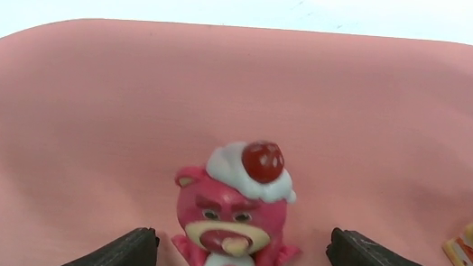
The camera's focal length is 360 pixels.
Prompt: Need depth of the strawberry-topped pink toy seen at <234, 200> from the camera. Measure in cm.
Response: around 10.5 cm

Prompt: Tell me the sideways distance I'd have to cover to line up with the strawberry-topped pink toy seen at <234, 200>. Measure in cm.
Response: left by 0.1 cm

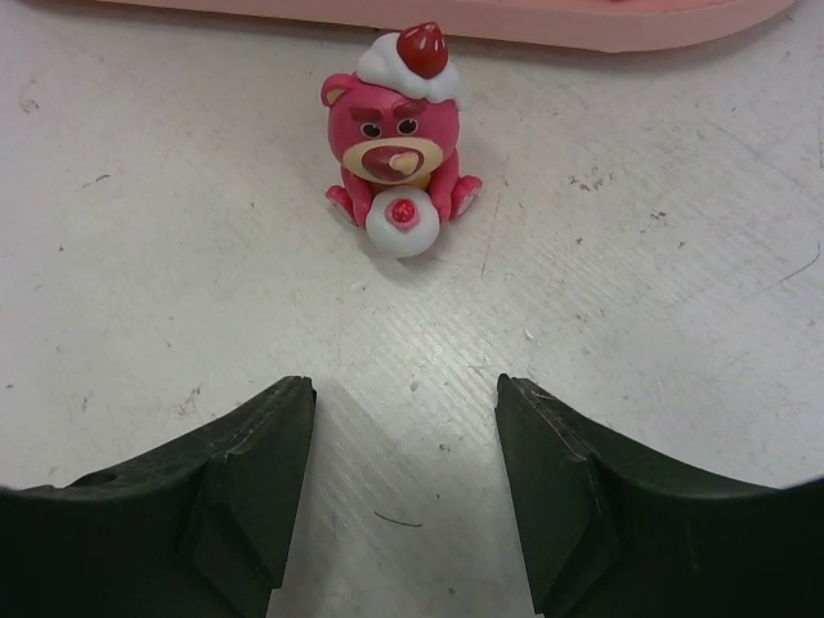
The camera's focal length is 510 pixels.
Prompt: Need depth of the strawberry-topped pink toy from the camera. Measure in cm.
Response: around 12.8 cm

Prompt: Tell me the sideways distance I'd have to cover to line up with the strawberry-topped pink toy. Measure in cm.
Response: left by 0.1 cm

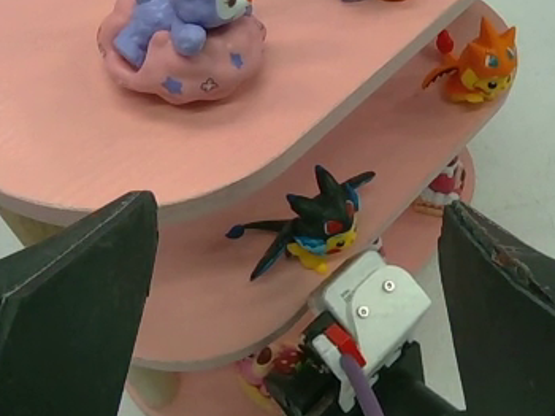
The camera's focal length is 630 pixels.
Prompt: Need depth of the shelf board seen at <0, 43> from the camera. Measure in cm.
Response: around 24.8 cm

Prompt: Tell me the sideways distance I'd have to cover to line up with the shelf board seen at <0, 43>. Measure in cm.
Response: left by 12.3 cm

